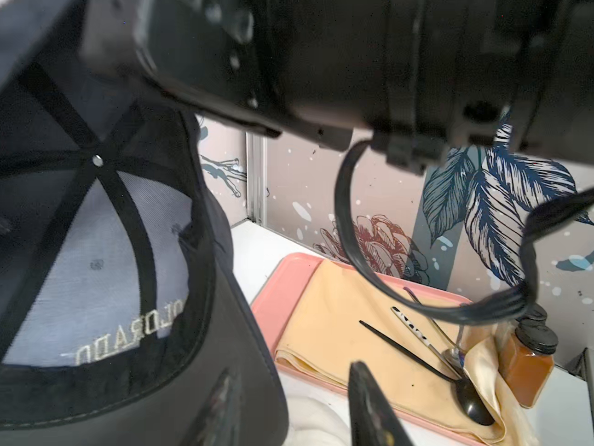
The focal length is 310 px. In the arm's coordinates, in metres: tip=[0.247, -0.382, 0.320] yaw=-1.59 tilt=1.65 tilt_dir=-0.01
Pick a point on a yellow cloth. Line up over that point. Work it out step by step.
Yellow cloth: pixel (325, 339)
Where the gripper would land: (291, 376)
Error right in the image: about 0.068 m
Error up in the image: about 0.307 m
Image right, in the arm's axes = (cos(yaw), sin(yaw)) = (cos(-1.59), sin(-1.59)) = (-0.019, -1.000)
Image up, in the arm's axes = (-sin(yaw), cos(yaw)) = (1.000, -0.019)
Move = error right * image right + error up * image up = 0.068 * (-0.019, -1.000) + 0.307 * (1.000, -0.019) = (0.306, -0.074) m
Target = tip + move = (0.247, -0.382) + (0.306, -0.074) = (0.553, -0.456) m
Distance to move = sqrt(0.306^2 + (-0.074)^2) = 0.315 m
Lined up to begin with (within 0.02 m)? 0.315 >= 0.02, so no
